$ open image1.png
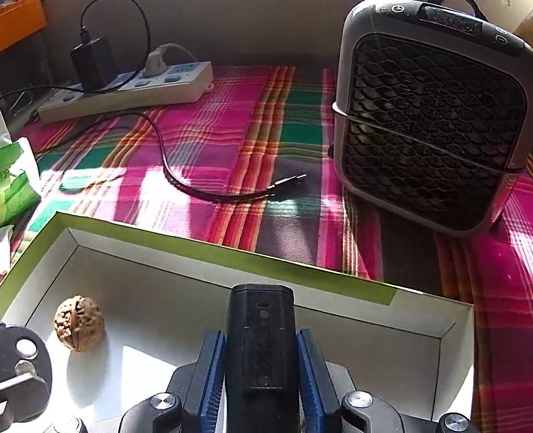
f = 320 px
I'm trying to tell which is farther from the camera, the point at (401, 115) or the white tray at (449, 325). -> The point at (401, 115)
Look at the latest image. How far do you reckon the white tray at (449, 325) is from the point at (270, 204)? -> 134 mm
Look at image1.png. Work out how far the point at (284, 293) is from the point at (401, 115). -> 111 mm
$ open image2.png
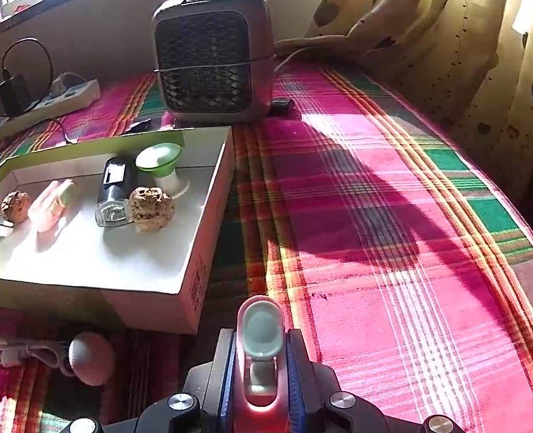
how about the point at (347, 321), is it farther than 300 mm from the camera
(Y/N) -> N
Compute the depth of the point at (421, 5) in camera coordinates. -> 386 mm
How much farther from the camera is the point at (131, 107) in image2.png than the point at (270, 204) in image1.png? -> 175 mm
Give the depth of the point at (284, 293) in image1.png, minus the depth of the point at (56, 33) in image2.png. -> -350 mm
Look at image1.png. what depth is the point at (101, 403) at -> 125 mm
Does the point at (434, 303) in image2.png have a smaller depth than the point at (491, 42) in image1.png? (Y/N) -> N
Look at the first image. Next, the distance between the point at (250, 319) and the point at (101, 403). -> 95 mm
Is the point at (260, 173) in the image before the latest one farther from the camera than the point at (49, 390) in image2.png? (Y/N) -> Y
